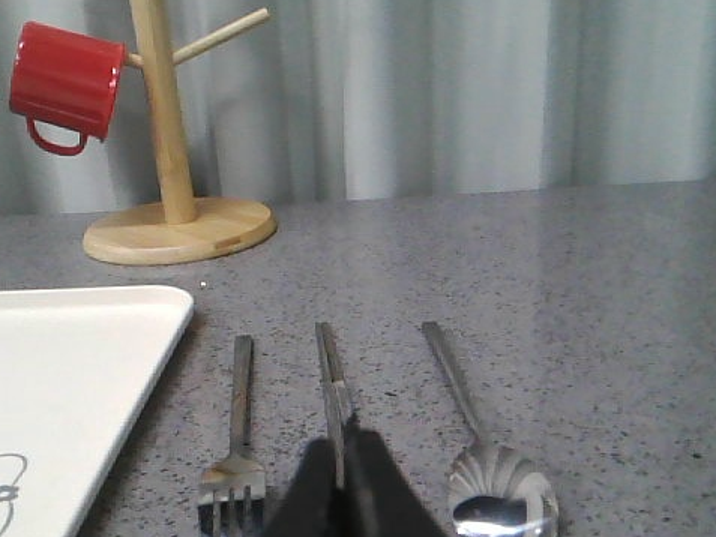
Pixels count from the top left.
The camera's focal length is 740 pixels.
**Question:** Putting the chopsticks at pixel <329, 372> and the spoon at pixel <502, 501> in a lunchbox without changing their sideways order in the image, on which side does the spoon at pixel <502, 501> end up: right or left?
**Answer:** right

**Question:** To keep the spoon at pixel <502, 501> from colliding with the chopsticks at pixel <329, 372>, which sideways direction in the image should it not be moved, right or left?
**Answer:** left

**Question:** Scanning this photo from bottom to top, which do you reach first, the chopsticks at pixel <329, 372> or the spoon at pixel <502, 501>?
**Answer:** the spoon

